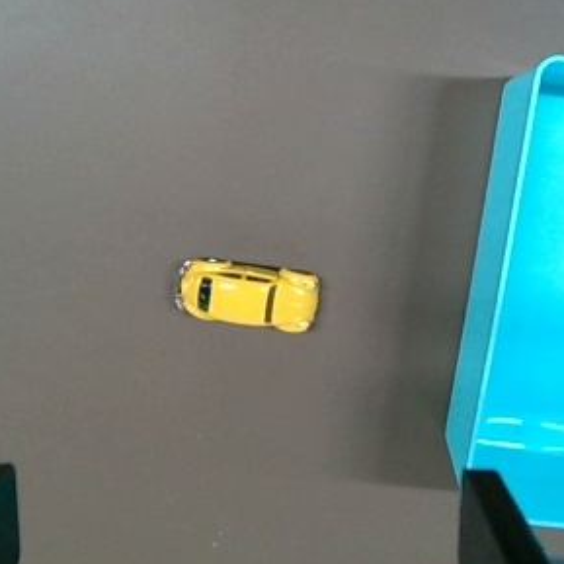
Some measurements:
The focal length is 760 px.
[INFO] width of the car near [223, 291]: 47 millimeters
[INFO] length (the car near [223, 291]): 107 millimeters
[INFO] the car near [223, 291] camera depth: 566 millimeters
